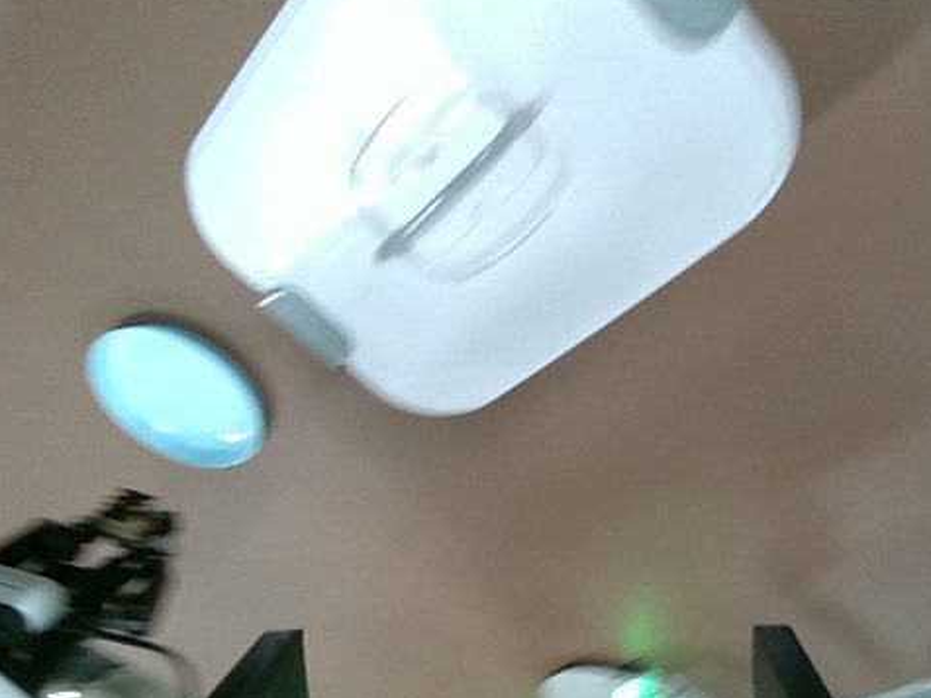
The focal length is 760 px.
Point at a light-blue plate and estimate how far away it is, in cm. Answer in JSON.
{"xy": [169, 387], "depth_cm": 79.2}
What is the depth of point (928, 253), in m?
0.55
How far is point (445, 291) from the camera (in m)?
0.47
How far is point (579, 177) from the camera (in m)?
0.41
